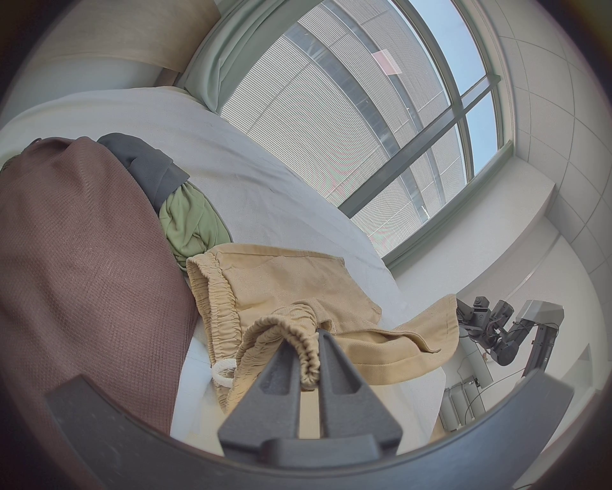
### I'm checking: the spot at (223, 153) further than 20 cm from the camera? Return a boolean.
True

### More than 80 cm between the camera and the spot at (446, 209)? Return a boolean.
True

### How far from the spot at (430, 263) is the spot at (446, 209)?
~70.1 cm.

